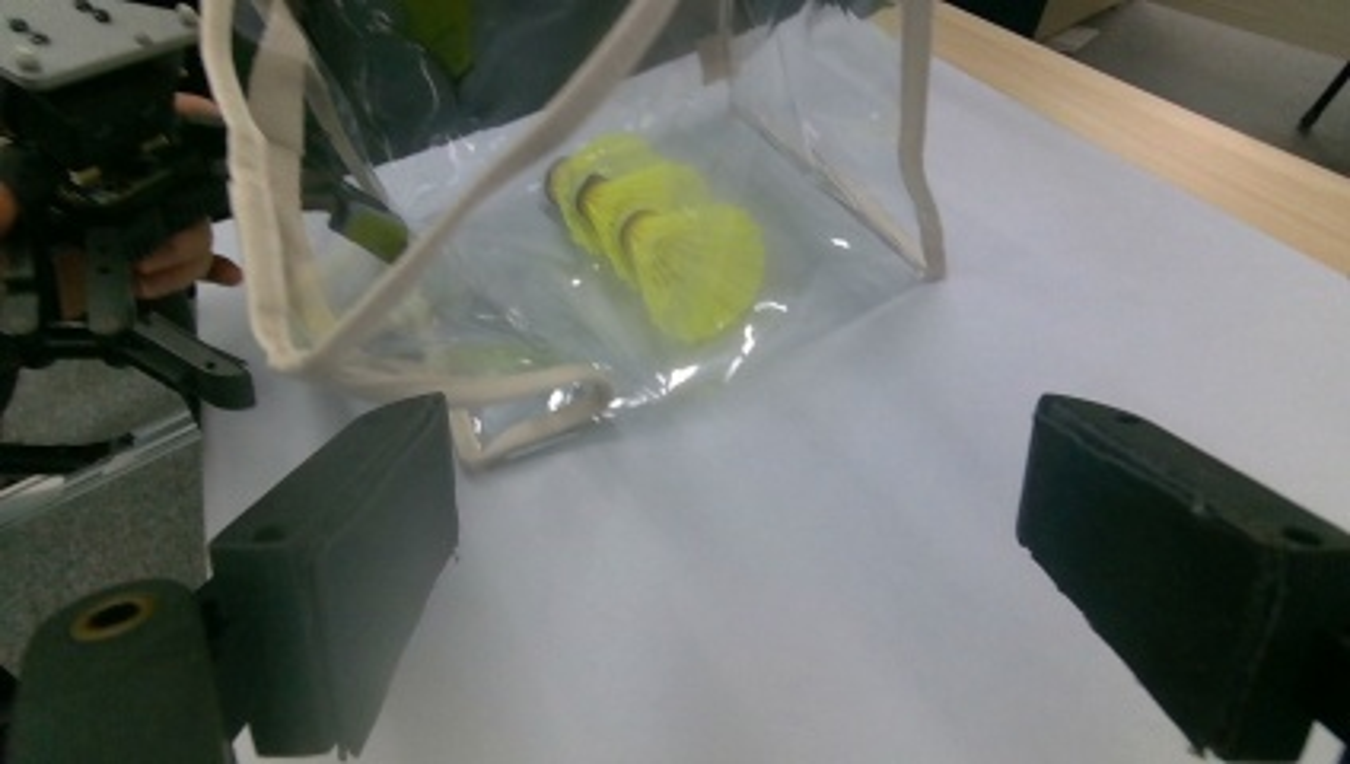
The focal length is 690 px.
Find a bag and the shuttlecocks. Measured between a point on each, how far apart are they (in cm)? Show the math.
Bag: at (829, 176), depth ≈ 39.8 cm
Shuttlecocks: at (670, 240), depth ≈ 31.1 cm
Gap in the image plane ≈ 10.6 cm
Depth gap = 39.8 - 31.1 = 8.7 cm
Total distance = √(gap in the image plane² + depth gap²) = √(10.6² + 8.7²) = 13.7 cm
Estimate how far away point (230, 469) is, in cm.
31.9
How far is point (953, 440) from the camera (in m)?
0.282
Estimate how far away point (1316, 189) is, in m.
0.378
